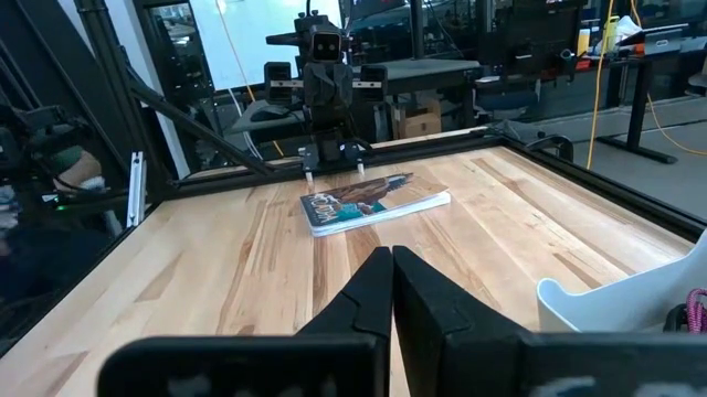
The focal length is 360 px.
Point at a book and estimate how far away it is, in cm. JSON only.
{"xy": [343, 208], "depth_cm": 55.1}
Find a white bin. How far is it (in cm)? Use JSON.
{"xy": [626, 307], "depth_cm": 29.3}
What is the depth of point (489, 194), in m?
0.543
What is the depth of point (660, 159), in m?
2.549
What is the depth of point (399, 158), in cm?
74.2
